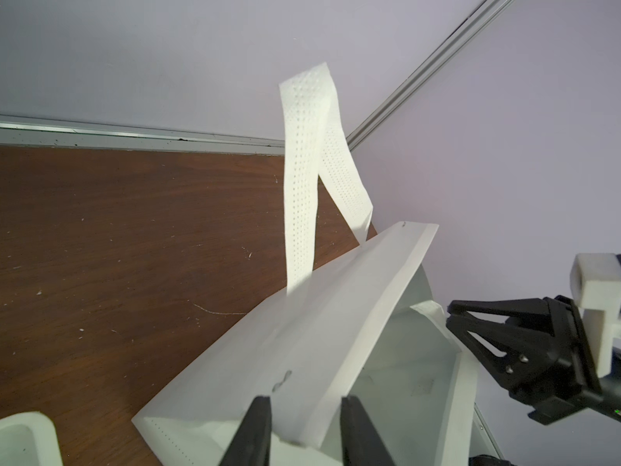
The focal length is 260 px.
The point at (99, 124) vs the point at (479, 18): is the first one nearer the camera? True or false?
true

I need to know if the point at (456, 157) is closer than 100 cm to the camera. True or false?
true

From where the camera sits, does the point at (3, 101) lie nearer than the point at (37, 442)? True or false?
false

